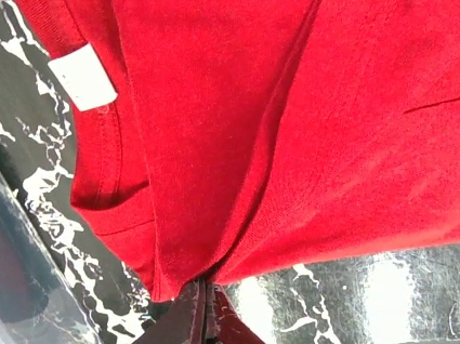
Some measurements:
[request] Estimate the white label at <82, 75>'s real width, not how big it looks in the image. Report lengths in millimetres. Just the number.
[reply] 21
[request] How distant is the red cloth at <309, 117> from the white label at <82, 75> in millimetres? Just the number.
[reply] 101
